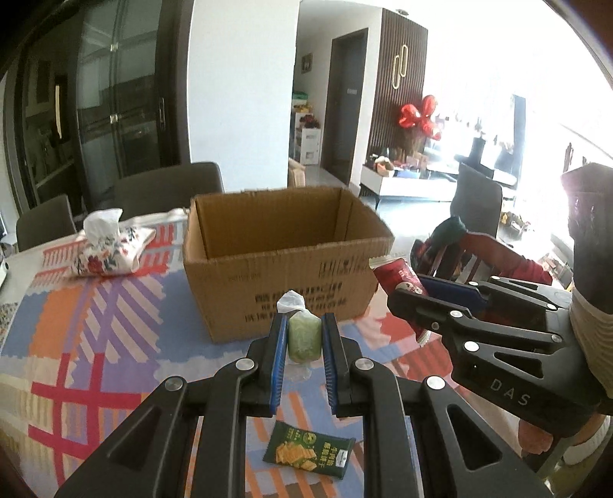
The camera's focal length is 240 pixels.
From the viewpoint of this photo, the pale green wrapped snack at (305, 337) is 4.3 inches away.
Looking through the camera, the surface at (304, 228) is about 15.3 inches away.
From the lens, the dark green cracker packet at (308, 454) is about 7.2 inches away.
The dark green cracker packet at (308, 454) and the pale green wrapped snack at (305, 337) sit about 7.1 inches from each other.
The camera sees the surface at (466, 100) at a depth of 82.8 inches.
The surface at (484, 227) is at a depth of 42.3 inches.
The distance from the camera to the floral tissue pouch at (109, 249) is 13.7 inches.
